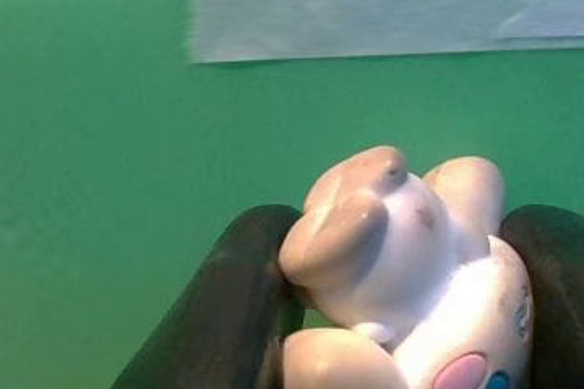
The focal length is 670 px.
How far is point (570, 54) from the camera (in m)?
0.099
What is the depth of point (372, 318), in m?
0.078
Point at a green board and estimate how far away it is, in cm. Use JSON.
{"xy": [34, 164], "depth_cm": 11.6}
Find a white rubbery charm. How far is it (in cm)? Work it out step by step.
Pixel: (395, 252)
Opposite edges: (325, 315), (531, 308)
Size in the image = sqrt((531 - 325)^2 + (315 - 308)^2) = 206 px
Real size ≈ 2.5 cm
Depth = focal length * real size / size in the image = 670 * 2.5 / 206 = 8.1 cm
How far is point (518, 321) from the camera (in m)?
0.080
